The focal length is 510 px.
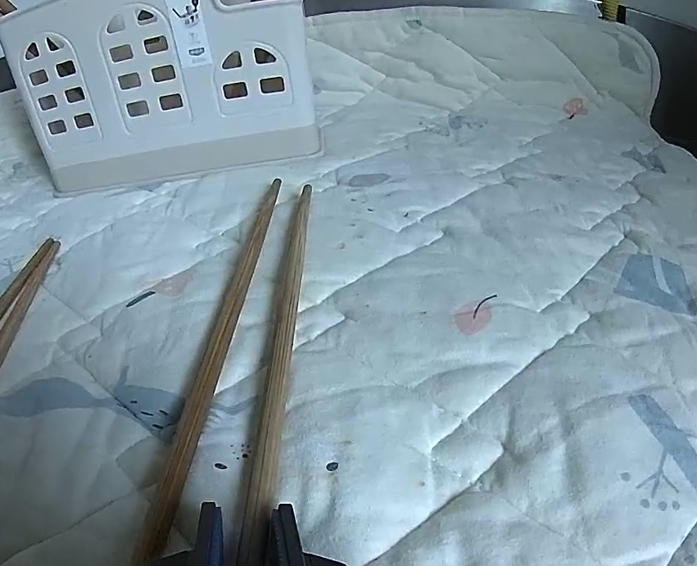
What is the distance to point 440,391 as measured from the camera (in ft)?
0.503

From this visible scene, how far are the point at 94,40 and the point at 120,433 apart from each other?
241mm

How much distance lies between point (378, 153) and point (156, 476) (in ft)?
0.810

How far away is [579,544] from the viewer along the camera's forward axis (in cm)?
10.8

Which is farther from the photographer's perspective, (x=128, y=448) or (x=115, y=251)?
(x=115, y=251)

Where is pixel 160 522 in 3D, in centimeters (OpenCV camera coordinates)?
(-4.9, 6.3, 11.6)

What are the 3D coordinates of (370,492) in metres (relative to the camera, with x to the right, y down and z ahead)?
(0.007, 0.054, 0.124)

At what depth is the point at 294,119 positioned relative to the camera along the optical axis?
305 mm

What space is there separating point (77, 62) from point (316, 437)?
0.271 meters

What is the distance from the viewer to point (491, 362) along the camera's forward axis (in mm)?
163

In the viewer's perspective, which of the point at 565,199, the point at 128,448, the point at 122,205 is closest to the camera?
the point at 128,448

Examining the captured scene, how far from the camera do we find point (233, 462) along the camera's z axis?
133mm

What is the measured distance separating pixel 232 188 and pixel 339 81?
181 mm

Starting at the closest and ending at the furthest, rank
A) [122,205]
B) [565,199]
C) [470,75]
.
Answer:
[565,199]
[122,205]
[470,75]

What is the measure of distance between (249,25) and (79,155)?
0.474 feet

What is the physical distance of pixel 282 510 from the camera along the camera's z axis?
0.356 feet

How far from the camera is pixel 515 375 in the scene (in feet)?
0.520

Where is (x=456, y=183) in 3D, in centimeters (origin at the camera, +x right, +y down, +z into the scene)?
(6.2, -5.7, 27.8)

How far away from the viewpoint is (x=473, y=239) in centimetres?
22.8

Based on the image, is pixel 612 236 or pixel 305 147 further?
pixel 305 147

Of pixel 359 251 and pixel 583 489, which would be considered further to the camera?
pixel 359 251

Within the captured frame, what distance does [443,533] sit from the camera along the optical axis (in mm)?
114

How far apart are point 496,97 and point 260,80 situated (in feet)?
0.714
